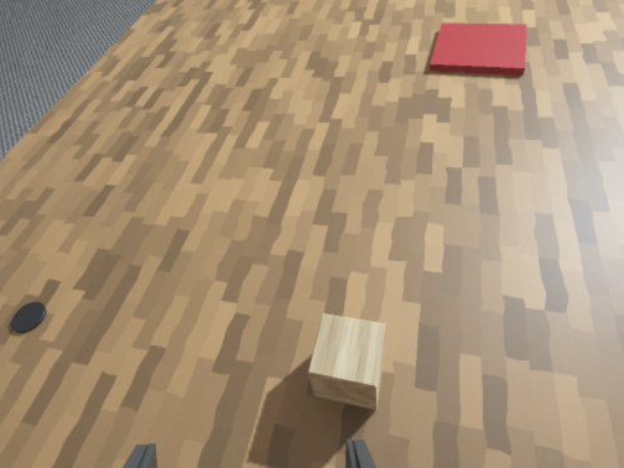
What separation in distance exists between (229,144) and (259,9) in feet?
0.79

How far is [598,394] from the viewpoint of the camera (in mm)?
197

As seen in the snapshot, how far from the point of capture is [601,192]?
266mm

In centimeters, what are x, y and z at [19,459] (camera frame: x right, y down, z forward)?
(-13.9, 10.7, 20.5)

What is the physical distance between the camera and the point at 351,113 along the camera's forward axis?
0.34m

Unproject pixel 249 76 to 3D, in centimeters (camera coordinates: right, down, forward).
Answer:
(-5.8, -14.8, 39.8)

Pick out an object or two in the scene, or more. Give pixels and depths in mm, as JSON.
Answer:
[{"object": "tile", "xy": [481, 48], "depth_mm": 367}, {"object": "cube", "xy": [348, 360], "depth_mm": 188}, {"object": "coin", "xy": [29, 317], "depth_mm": 253}]

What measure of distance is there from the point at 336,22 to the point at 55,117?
0.958 ft

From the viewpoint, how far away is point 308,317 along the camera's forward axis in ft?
0.77

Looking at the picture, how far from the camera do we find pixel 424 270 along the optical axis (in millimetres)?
246

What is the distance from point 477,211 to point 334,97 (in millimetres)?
159

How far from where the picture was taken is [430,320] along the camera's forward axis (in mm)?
227

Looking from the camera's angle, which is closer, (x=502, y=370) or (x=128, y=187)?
(x=502, y=370)

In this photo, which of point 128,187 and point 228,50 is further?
point 228,50

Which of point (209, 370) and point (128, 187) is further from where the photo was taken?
point (128, 187)

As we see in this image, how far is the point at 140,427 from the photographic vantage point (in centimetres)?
20.8

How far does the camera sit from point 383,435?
19.6cm

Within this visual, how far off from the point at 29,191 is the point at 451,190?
31.5cm
